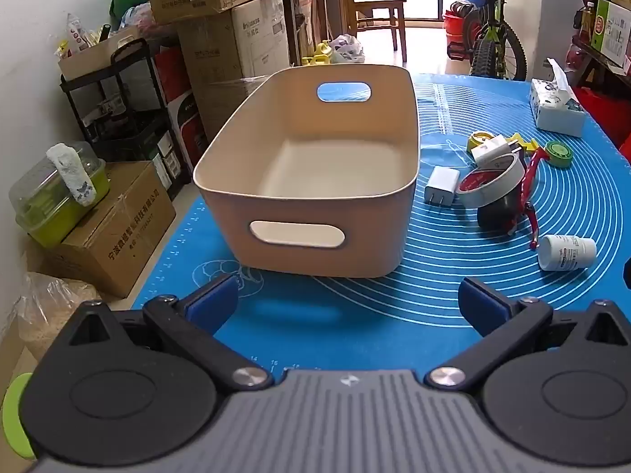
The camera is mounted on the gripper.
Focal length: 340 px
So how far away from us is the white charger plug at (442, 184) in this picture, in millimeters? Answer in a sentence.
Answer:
The estimated depth of the white charger plug at (442, 184) from the camera is 396 mm.
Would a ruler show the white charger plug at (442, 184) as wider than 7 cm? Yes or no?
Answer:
No.
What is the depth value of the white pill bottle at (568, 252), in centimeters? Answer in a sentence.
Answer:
From the viewpoint of this photo, the white pill bottle at (568, 252) is 28.6 cm away.
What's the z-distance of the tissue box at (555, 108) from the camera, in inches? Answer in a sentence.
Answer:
Seen from the camera, the tissue box at (555, 108) lies at a depth of 19.4 in.
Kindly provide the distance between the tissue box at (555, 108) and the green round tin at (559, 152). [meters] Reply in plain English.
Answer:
Straight-line distance, the tissue box at (555, 108) to the green round tin at (559, 152): 0.106 m.
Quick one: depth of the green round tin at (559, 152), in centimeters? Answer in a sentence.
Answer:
Relative to the camera, the green round tin at (559, 152) sits at a depth of 44.1 cm.
